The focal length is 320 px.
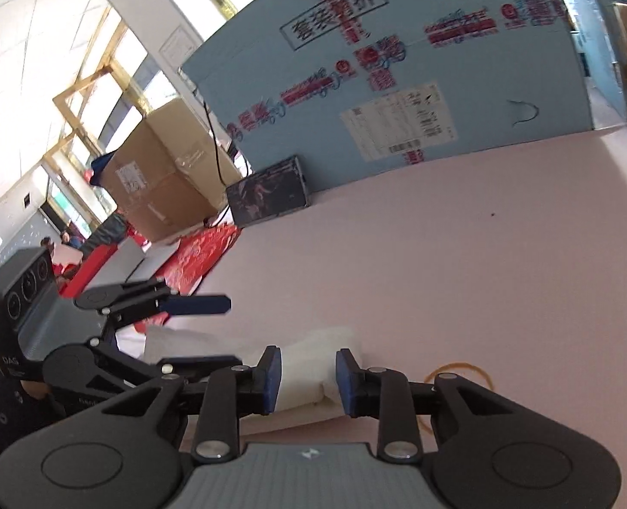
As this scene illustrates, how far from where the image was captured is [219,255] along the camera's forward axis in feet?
1.620

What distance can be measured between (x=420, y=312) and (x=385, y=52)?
0.908ft

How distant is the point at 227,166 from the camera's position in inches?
29.04

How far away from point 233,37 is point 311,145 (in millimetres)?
189

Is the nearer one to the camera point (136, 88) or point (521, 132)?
point (521, 132)

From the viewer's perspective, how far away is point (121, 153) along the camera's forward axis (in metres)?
0.669

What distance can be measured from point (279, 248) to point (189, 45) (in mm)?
2006

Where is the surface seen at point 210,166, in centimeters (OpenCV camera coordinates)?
(-23.7, -20.6, 70.0)

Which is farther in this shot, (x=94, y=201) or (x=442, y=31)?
(x=94, y=201)

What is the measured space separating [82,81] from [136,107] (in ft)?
2.540

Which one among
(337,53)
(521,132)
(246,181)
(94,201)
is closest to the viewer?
(521,132)

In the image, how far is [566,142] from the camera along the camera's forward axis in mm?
247

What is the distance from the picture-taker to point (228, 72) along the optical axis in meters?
0.384

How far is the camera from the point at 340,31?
0.297 meters

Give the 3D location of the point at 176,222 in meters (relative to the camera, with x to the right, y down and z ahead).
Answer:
(-0.357, -0.089, 0.787)

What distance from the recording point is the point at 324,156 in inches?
17.01

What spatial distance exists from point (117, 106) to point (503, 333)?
4039 mm

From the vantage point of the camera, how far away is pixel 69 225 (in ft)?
14.453

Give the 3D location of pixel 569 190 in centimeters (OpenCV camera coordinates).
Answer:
(21.8, -6.0, 20.6)

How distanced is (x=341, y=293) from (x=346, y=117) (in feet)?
0.757

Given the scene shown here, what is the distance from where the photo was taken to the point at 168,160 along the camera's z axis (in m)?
0.629

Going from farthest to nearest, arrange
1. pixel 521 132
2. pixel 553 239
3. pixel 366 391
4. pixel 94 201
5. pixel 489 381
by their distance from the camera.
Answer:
pixel 94 201 > pixel 521 132 > pixel 553 239 > pixel 489 381 > pixel 366 391

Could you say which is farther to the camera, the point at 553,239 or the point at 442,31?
the point at 442,31
